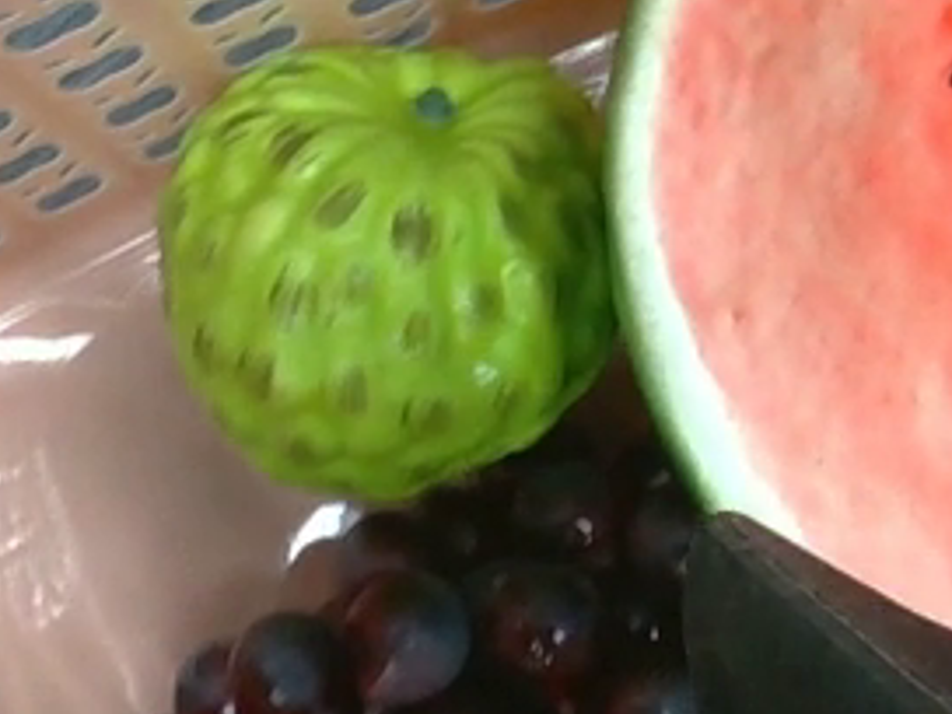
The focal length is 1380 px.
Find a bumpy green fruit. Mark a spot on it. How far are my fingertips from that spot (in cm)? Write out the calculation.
Where the fingertips would meet: at (314, 541), depth ≈ 14.9 cm
Bumpy green fruit: at (390, 264), depth ≈ 18.5 cm
Forward = object depth - fingertip depth = 18.5 - 14.9 = 3.6 cm
Right of the fingertips ≈ 1.0 cm
Down from the fingertips ≈ -3.3 cm
Straight-line distance = √(forward² + right² + down²) = √(3.6² + 1.0² + (-3.3)²) = 5.0 cm
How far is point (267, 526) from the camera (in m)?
0.275
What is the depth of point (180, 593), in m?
0.278
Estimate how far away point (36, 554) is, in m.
0.280
